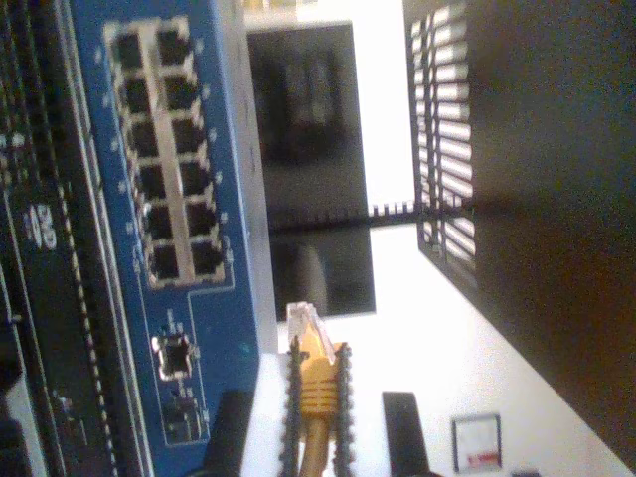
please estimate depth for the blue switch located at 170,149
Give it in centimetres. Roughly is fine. 20
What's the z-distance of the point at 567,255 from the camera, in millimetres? 301
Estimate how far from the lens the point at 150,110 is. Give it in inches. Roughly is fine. 8
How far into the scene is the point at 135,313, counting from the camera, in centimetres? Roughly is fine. 21
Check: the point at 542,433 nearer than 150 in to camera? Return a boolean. true
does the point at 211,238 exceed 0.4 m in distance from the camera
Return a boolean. false
